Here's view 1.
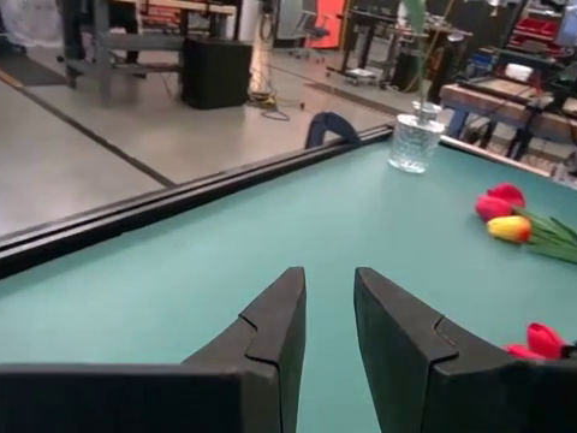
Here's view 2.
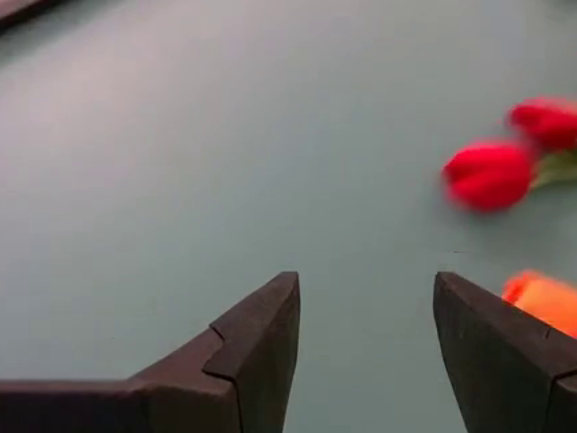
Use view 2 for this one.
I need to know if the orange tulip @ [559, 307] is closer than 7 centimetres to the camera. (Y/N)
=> N
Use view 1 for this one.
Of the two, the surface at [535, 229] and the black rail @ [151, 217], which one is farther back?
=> the surface at [535, 229]
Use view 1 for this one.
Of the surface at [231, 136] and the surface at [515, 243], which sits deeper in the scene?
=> the surface at [231, 136]
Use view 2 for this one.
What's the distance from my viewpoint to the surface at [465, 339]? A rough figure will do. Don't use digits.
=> eight centimetres
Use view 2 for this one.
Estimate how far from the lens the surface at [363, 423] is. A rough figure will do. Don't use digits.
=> seventeen centimetres
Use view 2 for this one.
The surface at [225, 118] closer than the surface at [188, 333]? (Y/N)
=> N
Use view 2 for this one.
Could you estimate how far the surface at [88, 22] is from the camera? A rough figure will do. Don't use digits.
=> thirty-one centimetres
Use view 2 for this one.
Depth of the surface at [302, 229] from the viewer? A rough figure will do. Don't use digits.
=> twenty-two centimetres
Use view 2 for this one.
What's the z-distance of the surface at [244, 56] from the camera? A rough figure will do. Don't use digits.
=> twenty-nine centimetres
